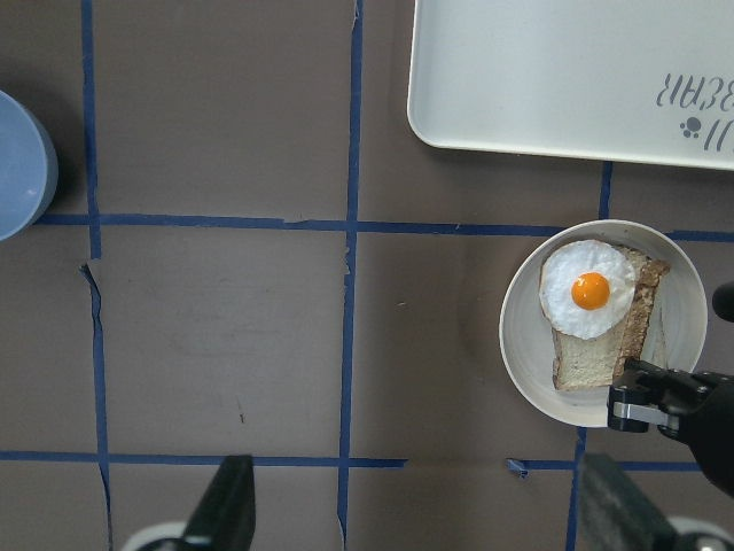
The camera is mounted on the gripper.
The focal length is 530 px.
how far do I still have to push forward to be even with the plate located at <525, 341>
approx. 0.357 meters
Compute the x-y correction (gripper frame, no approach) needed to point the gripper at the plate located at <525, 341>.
0.136 meters to the right, 0.045 meters down
